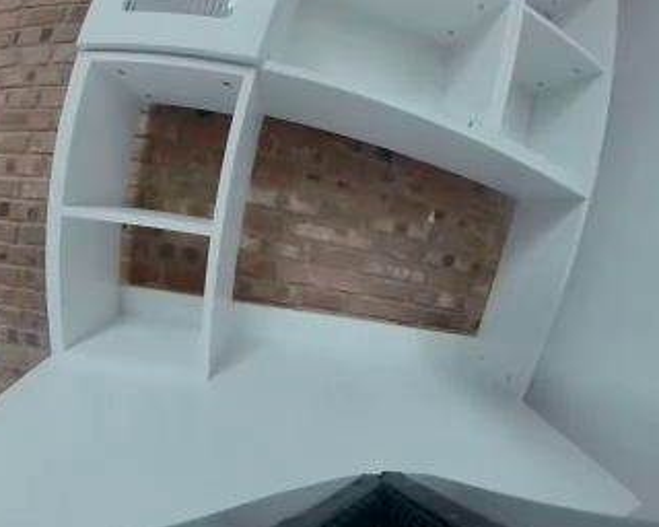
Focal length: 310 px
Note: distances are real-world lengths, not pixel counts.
Query: I'd like to know the distance between pixel (443, 346) and pixel (618, 71).
Result: The distance of pixel (443, 346) from pixel (618, 71) is about 117.3 cm.
Query: I'd like to know the distance between pixel (398, 122) and pixel (279, 431).
Result: The distance of pixel (398, 122) from pixel (279, 431) is about 54.2 cm.
Query: I'd like to know the distance between pixel (583, 408) and pixel (301, 468).
Result: The distance of pixel (583, 408) from pixel (301, 468) is about 88.4 cm.
Query: Please report the distance between the lens and pixel (398, 122).
Result: The depth of pixel (398, 122) is 52.8 cm.
Query: Report the depth value at pixel (279, 431).
Result: The photo places pixel (279, 431) at a depth of 40.6 cm.
Query: Quick one: depth of pixel (618, 71)?
Result: The depth at pixel (618, 71) is 75.3 cm.
